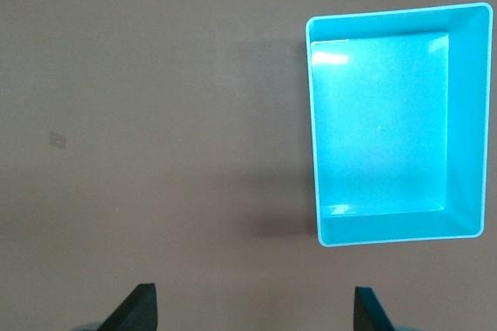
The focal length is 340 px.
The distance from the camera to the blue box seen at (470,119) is 49.2 centimetres.
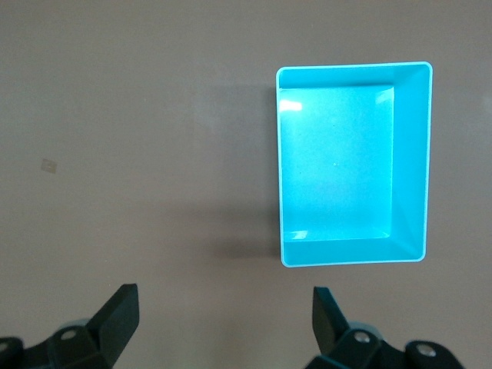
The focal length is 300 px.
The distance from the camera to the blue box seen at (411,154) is 51.3 centimetres.
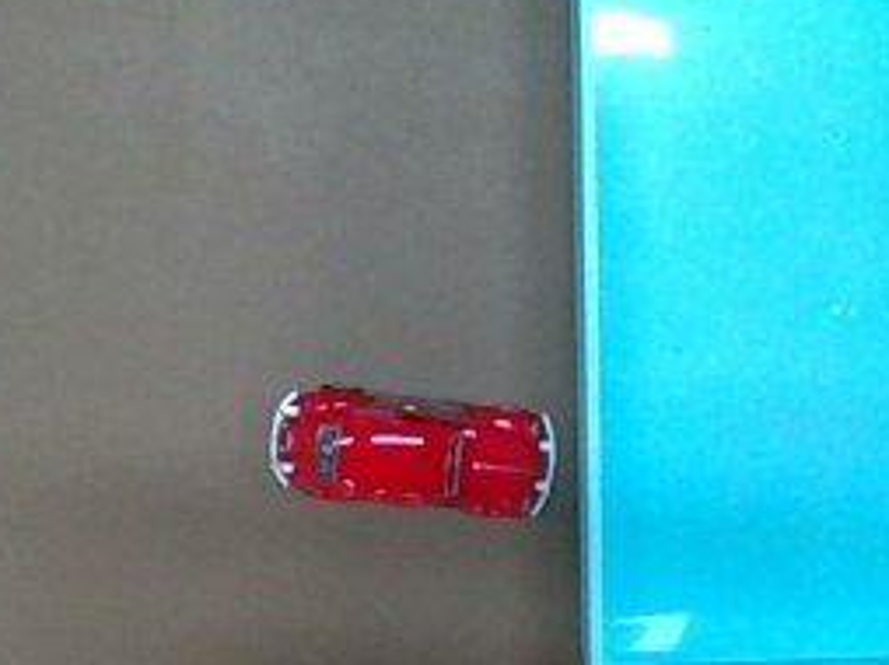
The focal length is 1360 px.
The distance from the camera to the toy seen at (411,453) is 53.1 centimetres.
